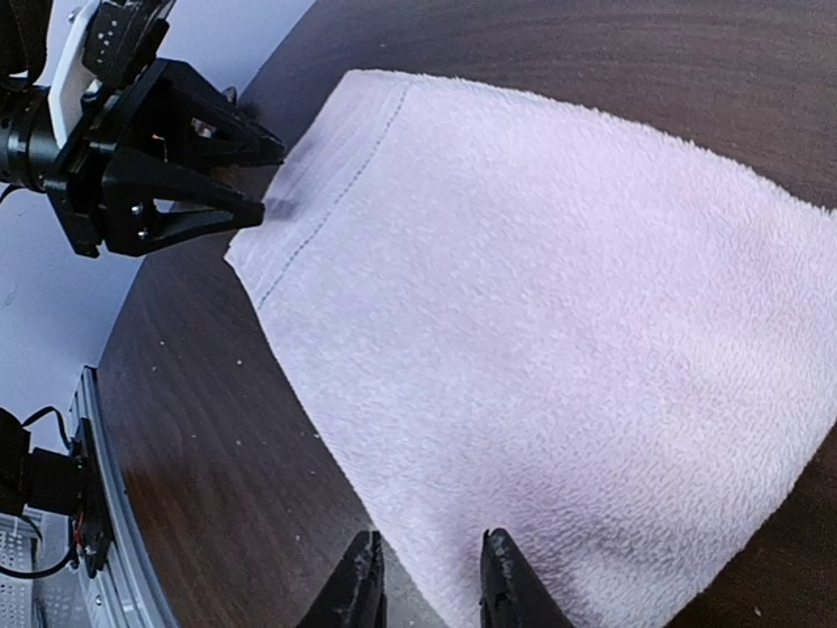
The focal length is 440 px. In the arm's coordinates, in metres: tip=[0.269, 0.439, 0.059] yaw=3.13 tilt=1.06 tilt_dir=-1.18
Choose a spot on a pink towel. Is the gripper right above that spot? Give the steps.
Pink towel: pixel (551, 321)
Where the gripper would land: (501, 544)
Error right in the picture ≈ 0.024 m
Error up in the picture ≈ 0.067 m
Picture right, in the arm's axes = (cos(yaw), sin(yaw)) = (cos(3.13), sin(3.13)) = (-1.000, 0.012)
Picture up, in the arm's axes = (-sin(yaw), cos(yaw)) = (-0.012, -1.000)
Move = error right × picture right + error up × picture up = 0.024 × (-1.000, 0.012) + 0.067 × (-0.012, -1.000) = (-0.025, -0.067) m
Goal = tip + move = (0.269, 0.439) + (-0.025, -0.067) = (0.244, 0.372) m
Length of the move = √((-0.025)² + (-0.067)²) = 0.072 m
Lined up (within 0.02 m)? 0.072 ≥ 0.02, so no
